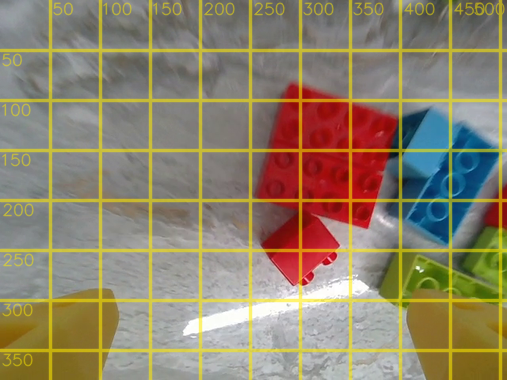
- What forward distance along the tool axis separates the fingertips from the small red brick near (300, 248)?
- 57 mm
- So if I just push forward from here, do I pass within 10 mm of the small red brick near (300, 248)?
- No
